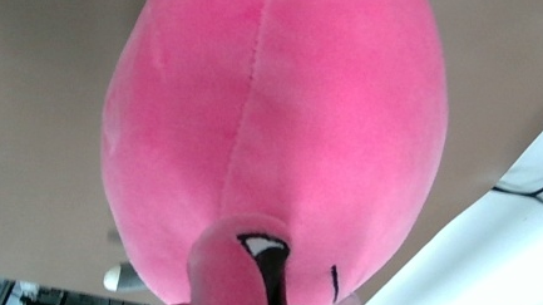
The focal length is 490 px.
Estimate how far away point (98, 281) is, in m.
1.153
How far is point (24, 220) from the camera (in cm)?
96.8
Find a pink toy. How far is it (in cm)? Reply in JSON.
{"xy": [274, 113], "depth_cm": 14.4}
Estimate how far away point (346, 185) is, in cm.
14.7
